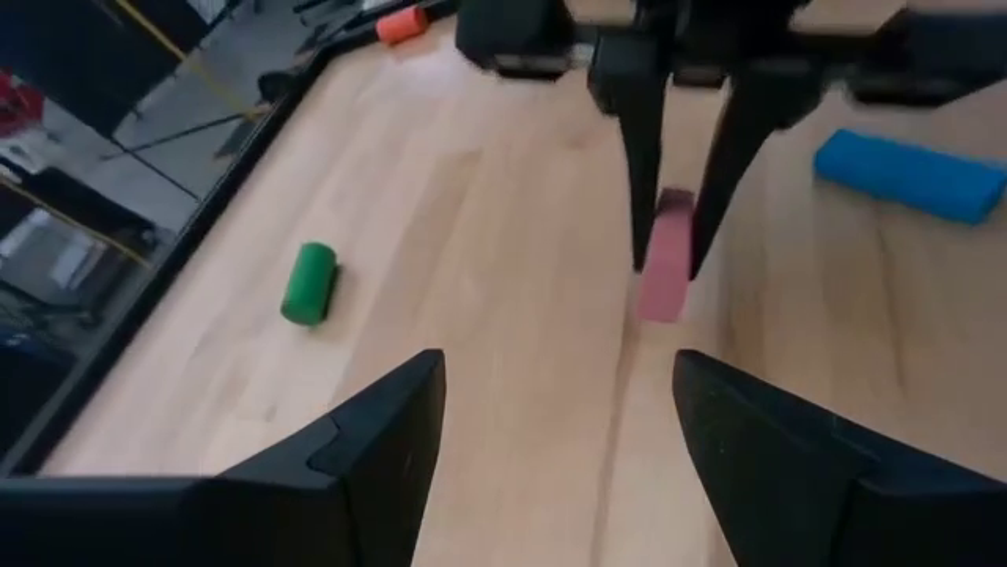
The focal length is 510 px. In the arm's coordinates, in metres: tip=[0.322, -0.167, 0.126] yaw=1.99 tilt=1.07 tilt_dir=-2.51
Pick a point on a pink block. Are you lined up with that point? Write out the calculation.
Pink block: at (669, 251)
Spot straight below the gripper: (651, 533)
Gap right in the image: about 0.031 m
Gap up in the image: about 0.069 m
Image right, in the arm's axes = (cos(yaw), sin(yaw)) = (cos(1.99), sin(1.99)) = (-0.407, 0.913)
Image up, in the arm's axes = (-sin(yaw), cos(yaw)) = (-0.913, -0.407)
Move = gap right * image right + gap up * image up = 0.031 * (-0.407, 0.913) + 0.069 * (-0.913, -0.407) = (-0.076, 0.000) m
New position = tip + move = (0.322, -0.167) + (-0.076, 0.000) = (0.246, -0.167) m
Distance to move = sqrt((-0.076)^2 + 0.000^2) = 0.076 m
Lined up (within 0.02 m)? 0.076 >= 0.02, so no
